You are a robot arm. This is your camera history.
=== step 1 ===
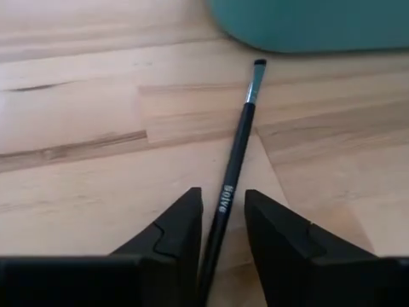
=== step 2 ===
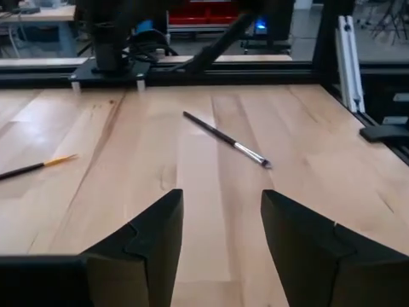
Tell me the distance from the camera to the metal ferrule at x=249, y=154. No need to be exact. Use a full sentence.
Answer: The estimated depth of the metal ferrule at x=249, y=154 from the camera is 12 inches.
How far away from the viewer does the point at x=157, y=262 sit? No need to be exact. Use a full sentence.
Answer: The z-distance from the camera to the point at x=157, y=262 is 3 inches.
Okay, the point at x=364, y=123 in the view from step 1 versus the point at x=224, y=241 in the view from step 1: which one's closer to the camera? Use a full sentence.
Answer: When the point at x=364, y=123 in the view from step 1 and the point at x=224, y=241 in the view from step 1 are compared by distance to the camera, the closer is the point at x=224, y=241 in the view from step 1.
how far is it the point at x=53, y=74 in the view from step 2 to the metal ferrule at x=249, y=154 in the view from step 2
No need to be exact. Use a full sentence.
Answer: In the real scene, the point at x=53, y=74 in the view from step 2 and the metal ferrule at x=249, y=154 in the view from step 2 are separated by 15 inches, point to point.
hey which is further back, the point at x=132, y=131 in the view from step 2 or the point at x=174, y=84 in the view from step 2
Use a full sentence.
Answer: Of the two, the point at x=132, y=131 in the view from step 2 and the point at x=174, y=84 in the view from step 2, the farther is the point at x=174, y=84 in the view from step 2.
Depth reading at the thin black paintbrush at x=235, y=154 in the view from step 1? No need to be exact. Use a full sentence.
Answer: From the lens, the thin black paintbrush at x=235, y=154 in the view from step 1 is about 5 inches away.
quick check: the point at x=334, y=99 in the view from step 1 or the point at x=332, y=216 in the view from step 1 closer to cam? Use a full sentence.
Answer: For the point at x=334, y=99 in the view from step 1 versus the point at x=332, y=216 in the view from step 1, closer to the camera is the point at x=332, y=216 in the view from step 1.
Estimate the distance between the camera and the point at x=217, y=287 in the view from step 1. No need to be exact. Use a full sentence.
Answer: Looking through the camera, the point at x=217, y=287 in the view from step 1 is about 4 inches away.
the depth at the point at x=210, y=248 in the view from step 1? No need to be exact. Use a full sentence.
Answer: Looking through the camera, the point at x=210, y=248 in the view from step 1 is about 4 inches away.
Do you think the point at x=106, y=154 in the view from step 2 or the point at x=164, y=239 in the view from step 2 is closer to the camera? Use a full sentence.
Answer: Between the point at x=164, y=239 in the view from step 2 and the point at x=106, y=154 in the view from step 2, the nearer to the camera turns out to be the point at x=164, y=239 in the view from step 2.
